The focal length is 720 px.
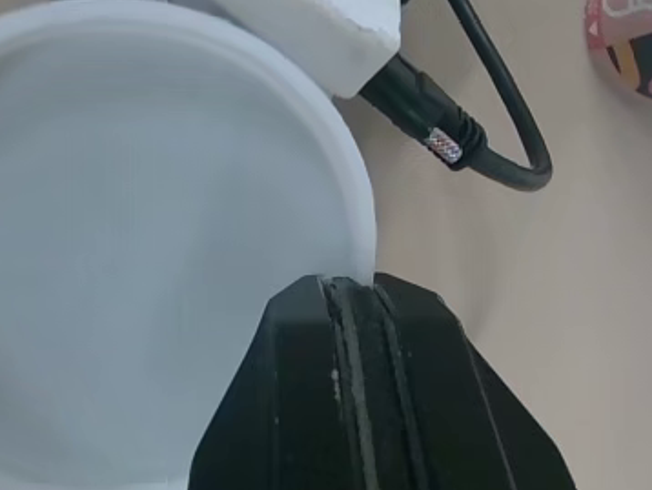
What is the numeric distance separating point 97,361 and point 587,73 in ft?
0.913

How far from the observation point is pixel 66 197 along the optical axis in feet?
0.333

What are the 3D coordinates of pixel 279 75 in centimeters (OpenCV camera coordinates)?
(-0.6, -2.3, 9.6)

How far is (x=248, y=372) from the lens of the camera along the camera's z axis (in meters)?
0.070

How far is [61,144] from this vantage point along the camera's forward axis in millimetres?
99

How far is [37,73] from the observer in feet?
0.293

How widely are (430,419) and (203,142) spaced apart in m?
0.057

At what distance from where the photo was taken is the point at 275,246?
0.339 feet

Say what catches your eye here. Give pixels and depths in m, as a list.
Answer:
- white lid (93, 281): 0.104 m

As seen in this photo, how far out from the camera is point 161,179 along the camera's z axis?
10.5cm

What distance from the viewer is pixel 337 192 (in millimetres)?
99

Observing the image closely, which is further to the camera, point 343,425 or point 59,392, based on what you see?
point 59,392

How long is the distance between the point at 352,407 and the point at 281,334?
0.011 meters

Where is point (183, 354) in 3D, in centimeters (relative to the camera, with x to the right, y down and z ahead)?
(-2.1, 1.6, 10.5)

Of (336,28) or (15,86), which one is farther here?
(336,28)

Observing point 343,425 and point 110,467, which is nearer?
point 343,425

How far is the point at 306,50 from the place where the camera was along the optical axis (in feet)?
0.416
